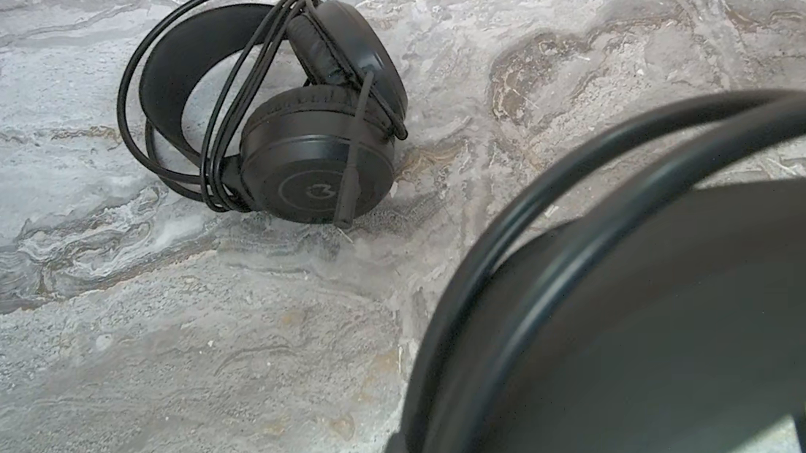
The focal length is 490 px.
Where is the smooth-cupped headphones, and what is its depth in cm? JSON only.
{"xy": [308, 168], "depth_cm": 29.4}
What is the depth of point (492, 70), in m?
0.43
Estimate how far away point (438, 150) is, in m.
0.39
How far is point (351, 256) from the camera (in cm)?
35.3
